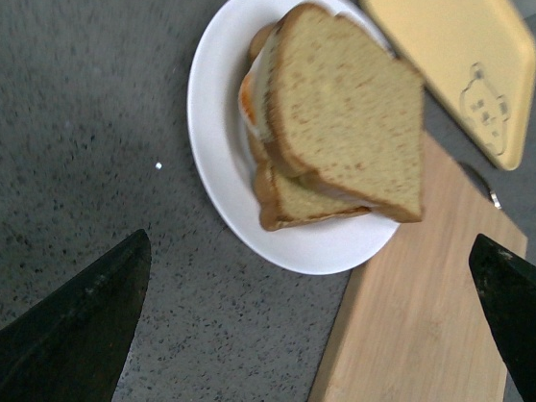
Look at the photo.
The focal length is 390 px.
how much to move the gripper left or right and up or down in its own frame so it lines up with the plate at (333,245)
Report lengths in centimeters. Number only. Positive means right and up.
3.2, -10.3
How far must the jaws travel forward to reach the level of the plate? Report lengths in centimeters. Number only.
12.3
